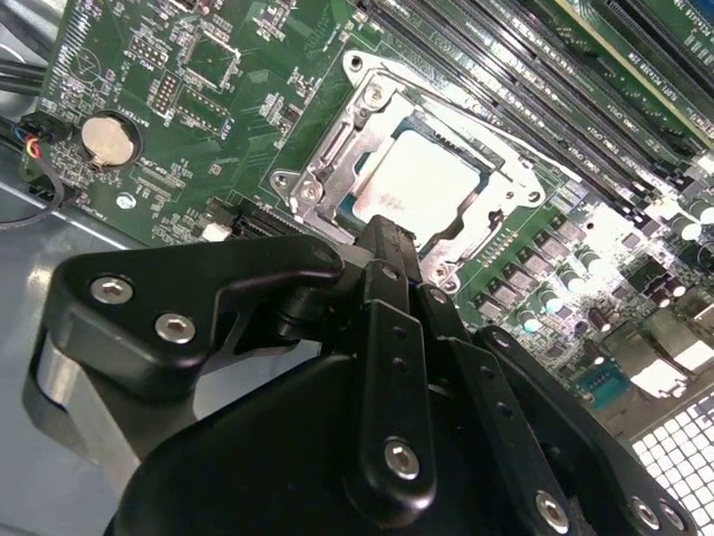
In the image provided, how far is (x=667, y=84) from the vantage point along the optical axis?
0.555 feet

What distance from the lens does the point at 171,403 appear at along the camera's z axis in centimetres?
7.0

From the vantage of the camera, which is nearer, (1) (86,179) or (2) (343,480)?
(2) (343,480)

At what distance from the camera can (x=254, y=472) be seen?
0.193ft

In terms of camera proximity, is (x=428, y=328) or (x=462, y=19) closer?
(x=428, y=328)

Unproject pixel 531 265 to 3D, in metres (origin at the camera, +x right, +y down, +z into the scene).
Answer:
(0.082, 0.000, 0.204)

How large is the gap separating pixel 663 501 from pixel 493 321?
147 mm

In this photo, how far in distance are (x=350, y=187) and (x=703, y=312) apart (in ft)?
0.580

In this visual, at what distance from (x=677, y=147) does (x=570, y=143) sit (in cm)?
3.9

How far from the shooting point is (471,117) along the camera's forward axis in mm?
174

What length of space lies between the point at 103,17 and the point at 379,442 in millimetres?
178

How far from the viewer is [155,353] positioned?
6.5 centimetres

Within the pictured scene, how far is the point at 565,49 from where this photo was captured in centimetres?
16.2

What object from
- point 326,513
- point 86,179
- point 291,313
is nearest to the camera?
point 326,513

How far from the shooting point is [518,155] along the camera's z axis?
0.184m

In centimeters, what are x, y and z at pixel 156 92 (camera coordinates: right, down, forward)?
(-7.8, -6.8, 17.2)

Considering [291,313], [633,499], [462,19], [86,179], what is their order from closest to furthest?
1. [633,499]
2. [291,313]
3. [462,19]
4. [86,179]

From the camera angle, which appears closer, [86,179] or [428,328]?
[428,328]

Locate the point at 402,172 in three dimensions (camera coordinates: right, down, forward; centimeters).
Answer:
(1.9, -3.8, 18.0)

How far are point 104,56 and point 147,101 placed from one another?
0.021m

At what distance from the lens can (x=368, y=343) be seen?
8.6 cm

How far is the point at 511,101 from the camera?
0.172 metres

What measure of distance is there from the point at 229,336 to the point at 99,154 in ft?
0.426
